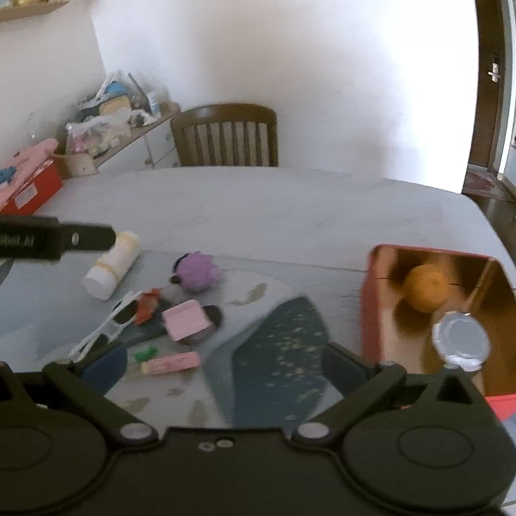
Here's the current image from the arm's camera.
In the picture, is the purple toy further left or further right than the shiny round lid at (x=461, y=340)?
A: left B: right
A
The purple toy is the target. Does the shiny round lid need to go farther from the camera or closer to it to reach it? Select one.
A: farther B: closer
A
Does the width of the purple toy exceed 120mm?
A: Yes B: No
B
